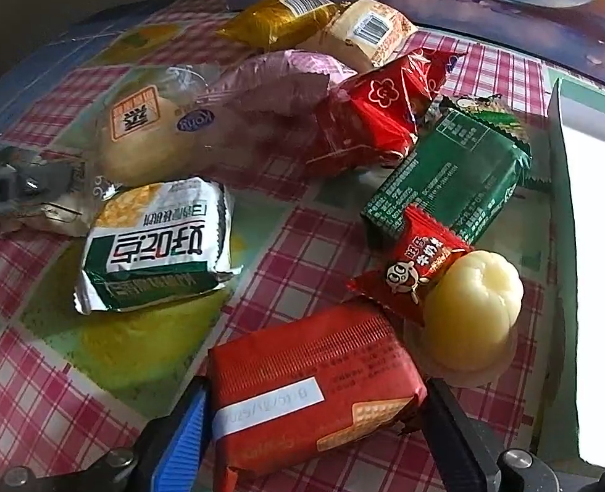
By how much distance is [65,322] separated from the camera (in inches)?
6.34

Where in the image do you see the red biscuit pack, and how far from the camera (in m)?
[308,390], 0.101 m

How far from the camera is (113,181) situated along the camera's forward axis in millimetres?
184

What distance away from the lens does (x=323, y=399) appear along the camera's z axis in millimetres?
100

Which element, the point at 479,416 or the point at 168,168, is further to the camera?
the point at 168,168

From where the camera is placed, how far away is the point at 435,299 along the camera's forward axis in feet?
0.384

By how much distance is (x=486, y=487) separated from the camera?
0.059 metres

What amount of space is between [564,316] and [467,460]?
0.078 meters

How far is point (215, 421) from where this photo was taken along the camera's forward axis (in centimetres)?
9.8

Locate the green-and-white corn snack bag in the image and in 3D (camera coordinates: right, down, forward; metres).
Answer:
[160,248], at (-0.057, 0.000, 0.146)

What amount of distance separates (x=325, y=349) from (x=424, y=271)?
0.134ft

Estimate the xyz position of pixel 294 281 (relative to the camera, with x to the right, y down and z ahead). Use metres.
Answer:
(-0.004, 0.015, 0.161)

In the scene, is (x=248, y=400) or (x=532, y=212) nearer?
(x=248, y=400)

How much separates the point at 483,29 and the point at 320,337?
1.119ft

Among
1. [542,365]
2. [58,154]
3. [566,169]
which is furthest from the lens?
[58,154]

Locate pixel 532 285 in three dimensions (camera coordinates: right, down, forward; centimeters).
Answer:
(10.2, 1.6, 14.6)

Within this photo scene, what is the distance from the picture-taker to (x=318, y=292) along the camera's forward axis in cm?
15.6

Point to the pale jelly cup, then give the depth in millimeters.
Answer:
[475,316], 106 millimeters

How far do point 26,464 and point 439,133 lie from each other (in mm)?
238

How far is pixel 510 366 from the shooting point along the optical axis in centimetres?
12.6
